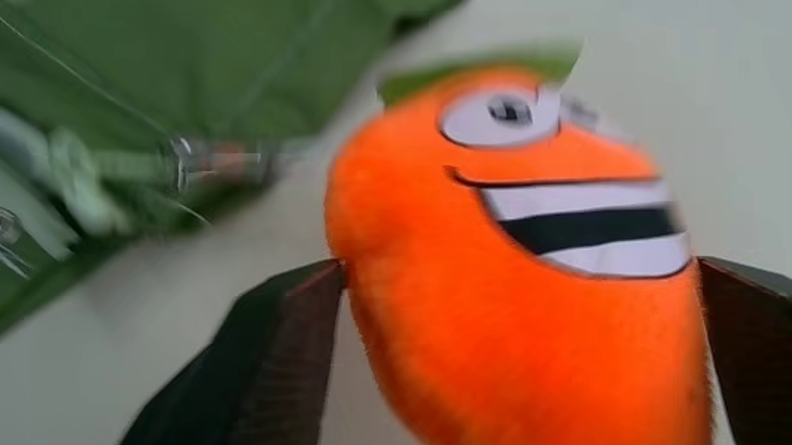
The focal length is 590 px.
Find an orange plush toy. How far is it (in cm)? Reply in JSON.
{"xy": [521, 316], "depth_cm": 8.4}
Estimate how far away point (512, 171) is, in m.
0.103
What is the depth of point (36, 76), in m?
0.170
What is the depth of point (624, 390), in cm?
7.8
